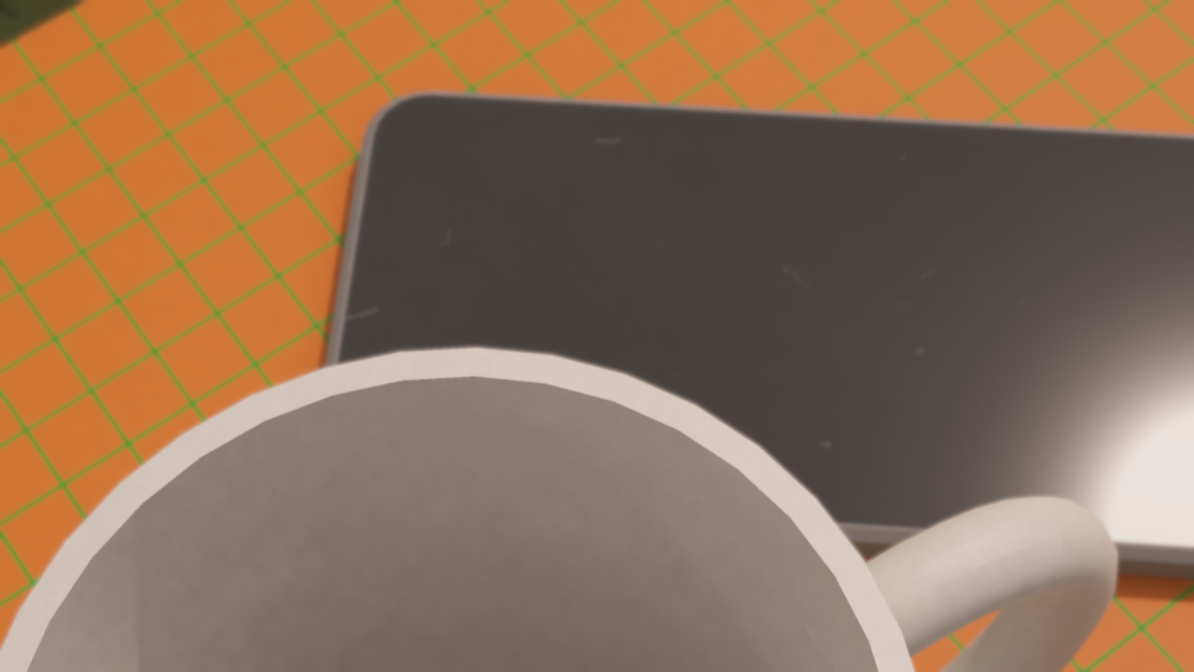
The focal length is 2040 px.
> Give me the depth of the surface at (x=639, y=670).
24.9 cm
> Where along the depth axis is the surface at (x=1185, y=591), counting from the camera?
28.8 cm
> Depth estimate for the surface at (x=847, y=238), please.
30.7 cm
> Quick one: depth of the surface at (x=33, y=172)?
32.5 cm
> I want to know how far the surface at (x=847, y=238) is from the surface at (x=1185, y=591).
7.1 cm
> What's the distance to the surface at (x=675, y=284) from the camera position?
30.4 cm
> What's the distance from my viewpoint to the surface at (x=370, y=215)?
31.0 cm
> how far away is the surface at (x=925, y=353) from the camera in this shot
29.8 cm
